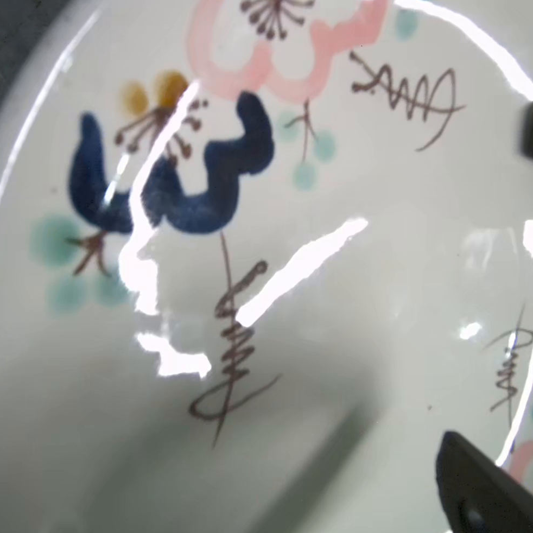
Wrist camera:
Query: How much should the hand move in the plane perpendicular to the gripper's axis to point right at the white flower-painted ceramic plate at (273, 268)?
Result: Right: 0.5 centimeters, then up: 3.4 centimeters.
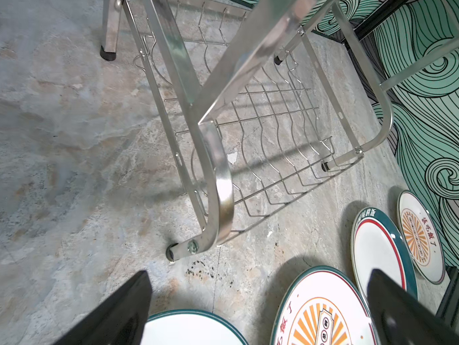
Query: How much should the hand move in the plane perpendicular to the gripper's axis to point right at the cream painted plate at (182, 327)?
Result: Left: 6.7 centimeters, then down: 13.5 centimeters.
